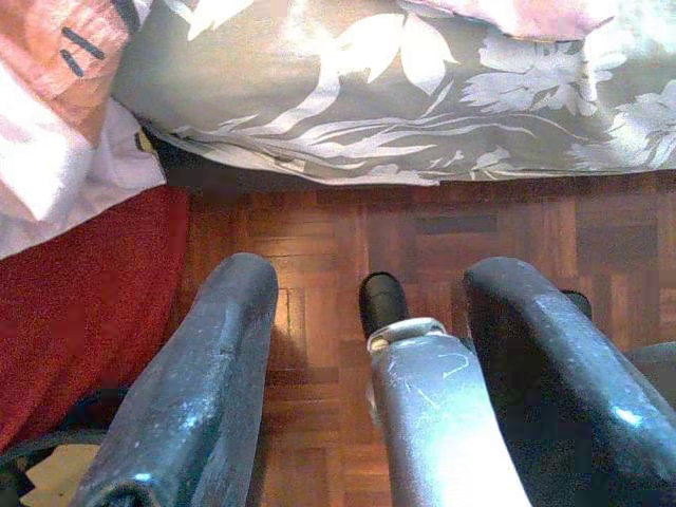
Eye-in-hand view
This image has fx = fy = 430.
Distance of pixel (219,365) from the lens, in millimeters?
approx. 61 millimetres
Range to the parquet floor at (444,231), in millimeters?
approx. 664 millimetres
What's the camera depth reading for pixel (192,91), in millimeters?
approx. 281 millimetres
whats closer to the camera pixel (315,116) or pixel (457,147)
pixel (315,116)
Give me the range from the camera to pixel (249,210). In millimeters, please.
approx. 677 millimetres
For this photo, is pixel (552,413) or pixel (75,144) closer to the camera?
pixel (552,413)
